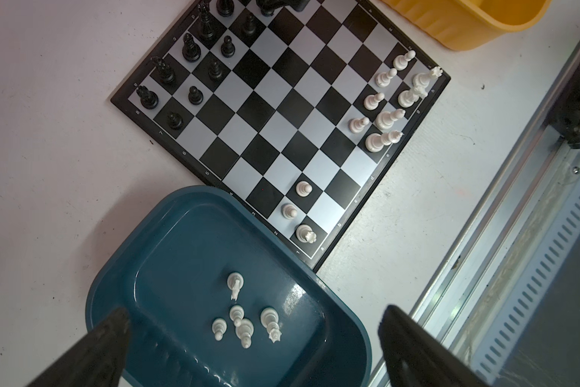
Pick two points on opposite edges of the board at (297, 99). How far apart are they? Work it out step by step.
Actual size ≈ 28.2 cm
Endpoints: (188, 9), (385, 171)
Apparent size = sqrt((385 - 188)^2 + (171 - 9)^2) = 255 px
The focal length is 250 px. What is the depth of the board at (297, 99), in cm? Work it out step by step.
Depth = focal length * actual size / apparent size = 250 * 28.2 / 255 = 27.6 cm
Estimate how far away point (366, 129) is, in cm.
29.6
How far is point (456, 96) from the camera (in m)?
0.329
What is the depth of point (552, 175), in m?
0.330
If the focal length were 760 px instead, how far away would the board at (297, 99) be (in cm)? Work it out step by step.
Depth = focal length * actual size / apparent size = 760 * 28.2 / 255 = 84.0 cm
